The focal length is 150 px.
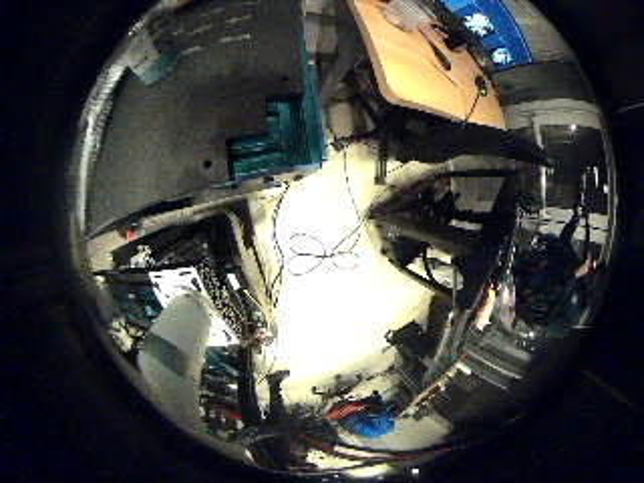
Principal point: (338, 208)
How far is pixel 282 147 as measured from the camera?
168 mm

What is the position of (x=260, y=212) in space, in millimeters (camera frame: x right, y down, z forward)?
(-503, 49, 860)

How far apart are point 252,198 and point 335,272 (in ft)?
2.50

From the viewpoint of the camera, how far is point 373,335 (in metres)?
1.25

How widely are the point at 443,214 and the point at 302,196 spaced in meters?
1.15

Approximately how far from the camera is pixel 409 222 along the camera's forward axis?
70.0 cm

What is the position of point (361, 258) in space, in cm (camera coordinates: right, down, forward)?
(14.7, 42.1, 112.7)

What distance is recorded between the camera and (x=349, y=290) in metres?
1.10

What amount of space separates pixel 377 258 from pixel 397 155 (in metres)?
0.85

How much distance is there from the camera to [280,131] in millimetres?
165

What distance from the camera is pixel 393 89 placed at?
0.22 meters

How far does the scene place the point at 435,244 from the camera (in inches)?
21.03

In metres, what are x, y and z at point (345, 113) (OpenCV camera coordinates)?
(0.021, -0.670, 1.016)

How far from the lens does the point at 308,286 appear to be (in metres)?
0.98

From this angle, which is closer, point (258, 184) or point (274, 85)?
point (274, 85)

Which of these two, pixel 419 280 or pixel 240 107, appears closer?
pixel 240 107

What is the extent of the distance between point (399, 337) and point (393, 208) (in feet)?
5.17

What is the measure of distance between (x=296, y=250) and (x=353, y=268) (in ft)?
1.50

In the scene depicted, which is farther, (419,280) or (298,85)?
(419,280)

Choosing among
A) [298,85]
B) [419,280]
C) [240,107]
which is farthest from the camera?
[419,280]

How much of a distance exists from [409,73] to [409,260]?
1038 millimetres

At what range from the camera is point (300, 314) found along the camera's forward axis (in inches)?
37.74

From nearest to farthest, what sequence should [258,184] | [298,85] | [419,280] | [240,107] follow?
1. [240,107]
2. [298,85]
3. [258,184]
4. [419,280]
